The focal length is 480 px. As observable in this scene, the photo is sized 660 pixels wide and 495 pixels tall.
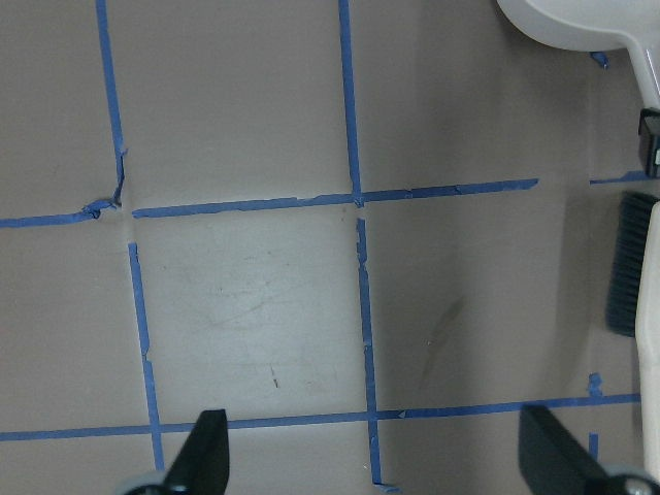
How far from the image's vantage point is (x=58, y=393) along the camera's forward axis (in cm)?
52.8

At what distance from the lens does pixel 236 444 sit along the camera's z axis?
0.53m

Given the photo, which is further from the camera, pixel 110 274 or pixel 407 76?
pixel 110 274

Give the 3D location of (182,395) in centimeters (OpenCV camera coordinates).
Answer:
(-16.6, 16.1, 52.6)

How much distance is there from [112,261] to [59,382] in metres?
0.15

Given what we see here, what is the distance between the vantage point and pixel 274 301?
0.51 metres

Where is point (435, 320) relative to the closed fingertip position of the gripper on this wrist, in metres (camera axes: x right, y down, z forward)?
(0.097, 0.018, 0.349)

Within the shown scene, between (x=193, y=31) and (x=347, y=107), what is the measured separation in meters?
0.17

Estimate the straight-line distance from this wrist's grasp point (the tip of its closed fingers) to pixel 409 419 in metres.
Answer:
0.39

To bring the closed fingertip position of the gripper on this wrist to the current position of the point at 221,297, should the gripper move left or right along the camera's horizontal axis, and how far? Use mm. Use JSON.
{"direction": "left", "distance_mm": 132}

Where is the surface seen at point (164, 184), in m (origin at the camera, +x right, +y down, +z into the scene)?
(-0.174, -0.068, 0.496)

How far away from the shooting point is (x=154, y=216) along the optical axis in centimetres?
50.0

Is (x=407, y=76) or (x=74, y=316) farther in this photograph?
(x=74, y=316)

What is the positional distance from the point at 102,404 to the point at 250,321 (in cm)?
19.2

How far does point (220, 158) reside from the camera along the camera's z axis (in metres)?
0.49

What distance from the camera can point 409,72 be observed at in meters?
0.48

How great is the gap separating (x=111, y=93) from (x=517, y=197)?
42.6 centimetres

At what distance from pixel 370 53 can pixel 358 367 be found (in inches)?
12.84

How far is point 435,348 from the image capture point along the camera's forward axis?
0.51 meters

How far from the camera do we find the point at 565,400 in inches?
20.40

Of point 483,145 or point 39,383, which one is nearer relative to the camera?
point 483,145

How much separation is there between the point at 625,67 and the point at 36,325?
0.67 meters

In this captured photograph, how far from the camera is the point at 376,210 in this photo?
0.50m

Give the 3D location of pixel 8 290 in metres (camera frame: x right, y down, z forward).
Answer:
(-0.349, 0.044, 0.513)

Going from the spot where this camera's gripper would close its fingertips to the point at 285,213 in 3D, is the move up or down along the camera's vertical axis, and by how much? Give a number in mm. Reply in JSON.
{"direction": "up", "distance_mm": 94}
